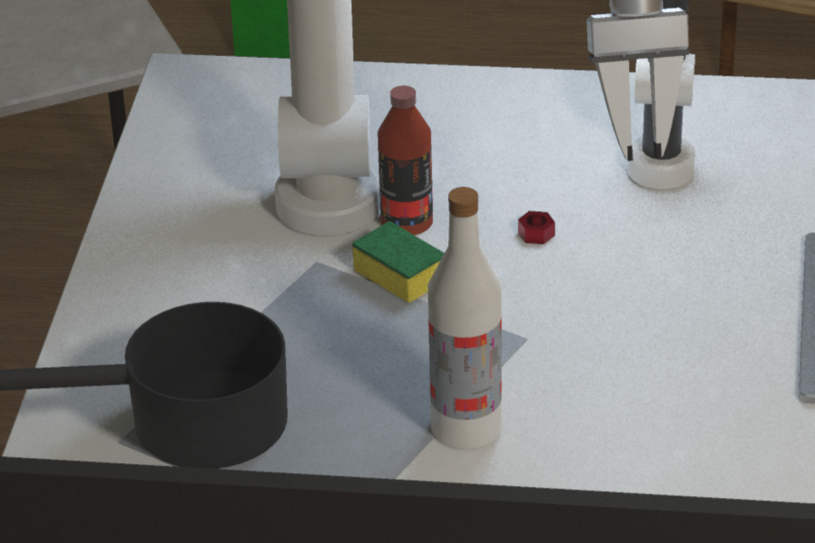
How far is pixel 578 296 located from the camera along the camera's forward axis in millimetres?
2871

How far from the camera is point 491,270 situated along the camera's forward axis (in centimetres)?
256.0

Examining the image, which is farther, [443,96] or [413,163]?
[443,96]

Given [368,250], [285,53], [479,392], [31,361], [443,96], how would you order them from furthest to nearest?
1. [285,53]
2. [31,361]
3. [443,96]
4. [368,250]
5. [479,392]

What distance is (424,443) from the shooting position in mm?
2667

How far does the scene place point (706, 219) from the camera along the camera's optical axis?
9.798ft

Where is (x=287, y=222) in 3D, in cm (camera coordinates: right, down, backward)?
(-14.3, -5.8, -298.7)

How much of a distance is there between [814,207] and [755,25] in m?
2.144

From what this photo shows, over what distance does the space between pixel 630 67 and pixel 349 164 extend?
6.965ft

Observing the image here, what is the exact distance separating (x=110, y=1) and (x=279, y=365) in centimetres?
182.5

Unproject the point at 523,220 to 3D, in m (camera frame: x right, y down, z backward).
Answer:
(0.137, -0.061, -2.959)

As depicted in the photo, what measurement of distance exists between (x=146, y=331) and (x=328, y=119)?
0.376 meters

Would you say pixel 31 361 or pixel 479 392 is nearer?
pixel 479 392

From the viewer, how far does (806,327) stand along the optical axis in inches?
110.06

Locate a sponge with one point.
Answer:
(396, 260)

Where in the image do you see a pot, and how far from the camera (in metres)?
[193,369], 2.763 metres

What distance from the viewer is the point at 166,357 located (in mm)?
2737

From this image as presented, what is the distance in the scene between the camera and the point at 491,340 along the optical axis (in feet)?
8.483

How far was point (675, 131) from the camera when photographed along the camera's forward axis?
118.41 inches
